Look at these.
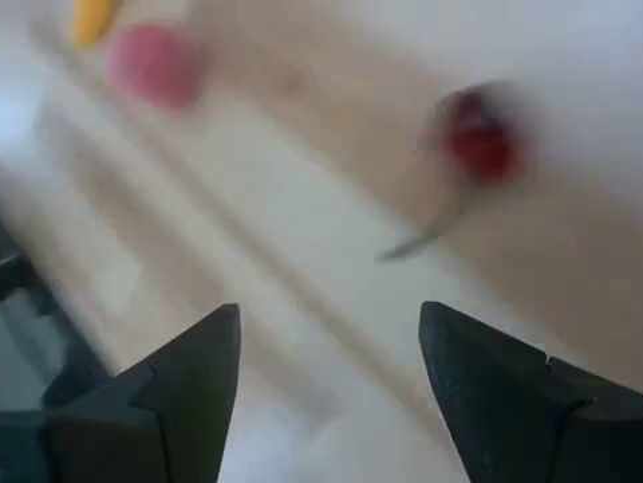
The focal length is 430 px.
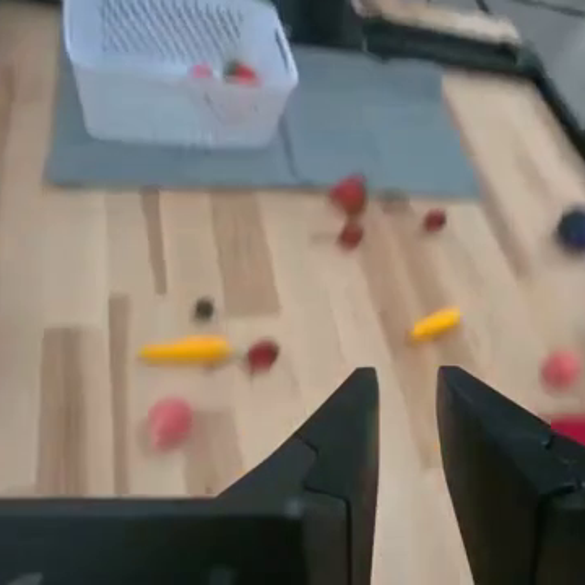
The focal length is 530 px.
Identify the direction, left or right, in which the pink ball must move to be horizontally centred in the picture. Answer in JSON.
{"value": "right"}

